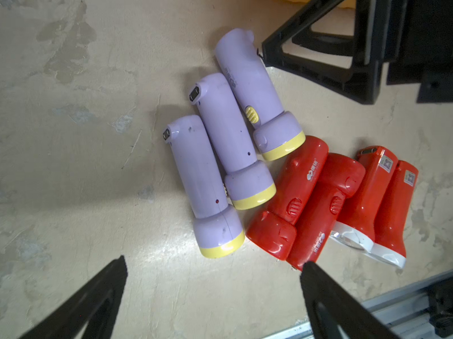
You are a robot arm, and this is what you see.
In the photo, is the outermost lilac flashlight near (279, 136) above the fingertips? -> yes
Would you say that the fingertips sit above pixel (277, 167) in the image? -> no
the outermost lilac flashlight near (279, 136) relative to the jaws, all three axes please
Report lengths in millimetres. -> right by 59 / up by 30 / forward by 108
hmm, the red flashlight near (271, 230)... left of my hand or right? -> right
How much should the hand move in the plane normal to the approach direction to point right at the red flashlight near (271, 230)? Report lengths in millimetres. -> right by 53 / down by 44
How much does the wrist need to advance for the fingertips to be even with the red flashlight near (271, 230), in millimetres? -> 71
